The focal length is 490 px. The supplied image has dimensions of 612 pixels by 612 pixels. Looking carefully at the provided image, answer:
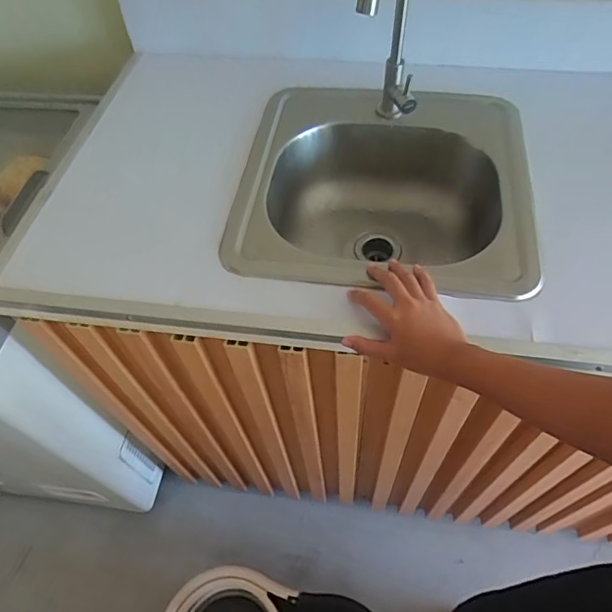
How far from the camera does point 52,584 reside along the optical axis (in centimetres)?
117.7

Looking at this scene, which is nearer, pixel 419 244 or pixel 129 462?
pixel 419 244

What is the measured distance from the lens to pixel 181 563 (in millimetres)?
1219

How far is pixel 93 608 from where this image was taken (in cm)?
115.8

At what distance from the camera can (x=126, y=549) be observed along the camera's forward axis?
4.043 ft

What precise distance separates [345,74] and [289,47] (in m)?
0.108

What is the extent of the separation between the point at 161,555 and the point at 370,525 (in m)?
0.518

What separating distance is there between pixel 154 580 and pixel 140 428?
503 millimetres

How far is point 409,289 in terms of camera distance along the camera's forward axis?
0.505m

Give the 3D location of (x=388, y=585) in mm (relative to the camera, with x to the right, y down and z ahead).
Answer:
(194, 654, 1176)

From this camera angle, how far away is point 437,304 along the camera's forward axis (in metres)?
0.502

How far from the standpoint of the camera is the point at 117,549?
4.040 ft

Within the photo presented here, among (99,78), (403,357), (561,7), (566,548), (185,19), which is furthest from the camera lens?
(566,548)

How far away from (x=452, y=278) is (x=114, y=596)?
1.126 m

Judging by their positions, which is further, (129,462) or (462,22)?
(129,462)

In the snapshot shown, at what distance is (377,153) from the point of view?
72.6 centimetres

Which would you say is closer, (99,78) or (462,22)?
(462,22)

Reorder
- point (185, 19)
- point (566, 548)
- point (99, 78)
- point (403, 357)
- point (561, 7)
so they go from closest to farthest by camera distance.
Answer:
point (403, 357), point (561, 7), point (185, 19), point (99, 78), point (566, 548)

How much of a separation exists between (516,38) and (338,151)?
1.050 ft

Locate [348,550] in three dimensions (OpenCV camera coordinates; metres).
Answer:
(0.105, 0.594, 1.219)

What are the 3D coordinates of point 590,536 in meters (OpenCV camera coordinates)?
(0.657, 0.529, 1.139)

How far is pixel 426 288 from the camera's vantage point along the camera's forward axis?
1.712 ft

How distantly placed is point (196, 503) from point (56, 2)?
3.829 feet
